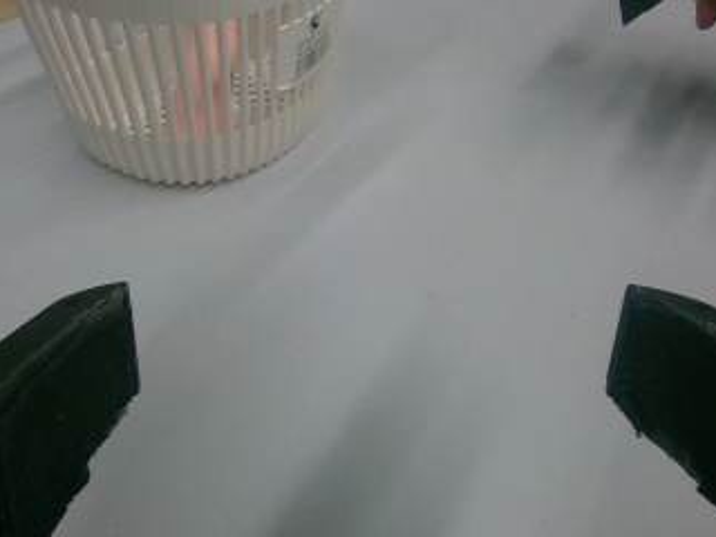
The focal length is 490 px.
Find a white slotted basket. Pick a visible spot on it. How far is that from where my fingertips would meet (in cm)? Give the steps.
Where the fingertips would meet: at (370, 301), depth ~ 11.4 cm
White slotted basket: at (189, 106), depth ~ 20.1 cm
Ahead = object depth - fingertip depth = 20.1 - 11.4 = 8.7 cm
Right of the fingertips ~ -6.8 cm
Down from the fingertips ~ -7.5 cm
Straight-line distance = sqrt(ahead**2 + right**2 + down**2) = sqrt(8.7**2 + (-6.8)**2 + (-7.5)**2) = 13.3 cm
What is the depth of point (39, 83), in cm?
28.6
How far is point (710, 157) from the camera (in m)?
0.301
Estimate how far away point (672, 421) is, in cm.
7.6
